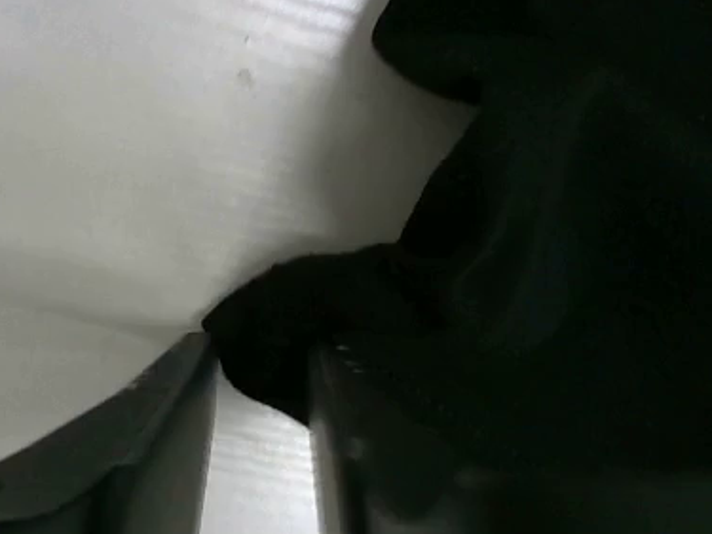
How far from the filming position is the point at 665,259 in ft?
0.533

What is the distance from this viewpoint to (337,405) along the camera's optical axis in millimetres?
103

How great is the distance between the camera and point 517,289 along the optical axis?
5.88 inches

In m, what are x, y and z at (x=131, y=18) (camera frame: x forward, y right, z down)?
(0.131, -0.041, -0.045)

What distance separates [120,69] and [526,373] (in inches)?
4.03

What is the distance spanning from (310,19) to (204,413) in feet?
0.257

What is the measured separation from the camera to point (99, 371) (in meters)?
0.146

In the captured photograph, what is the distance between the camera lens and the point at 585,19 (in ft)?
0.490

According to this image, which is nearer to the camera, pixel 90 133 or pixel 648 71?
pixel 90 133

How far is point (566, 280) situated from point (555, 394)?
25 millimetres

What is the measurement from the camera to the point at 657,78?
155 mm

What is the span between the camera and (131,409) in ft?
0.323

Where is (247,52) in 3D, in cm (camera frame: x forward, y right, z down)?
(13.9, -2.1, -4.1)

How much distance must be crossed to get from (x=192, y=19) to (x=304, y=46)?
0.022 meters

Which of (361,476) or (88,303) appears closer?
(361,476)

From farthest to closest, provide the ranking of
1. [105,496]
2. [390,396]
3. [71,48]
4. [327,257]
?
[327,257], [71,48], [390,396], [105,496]

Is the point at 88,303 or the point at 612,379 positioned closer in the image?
the point at 88,303

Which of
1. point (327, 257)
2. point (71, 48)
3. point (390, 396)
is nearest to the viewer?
point (390, 396)

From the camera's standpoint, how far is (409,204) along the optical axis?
15.7 centimetres

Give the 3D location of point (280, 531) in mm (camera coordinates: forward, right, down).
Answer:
(169, -18, 61)

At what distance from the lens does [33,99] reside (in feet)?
0.423

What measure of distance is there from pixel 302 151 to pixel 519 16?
4.9cm
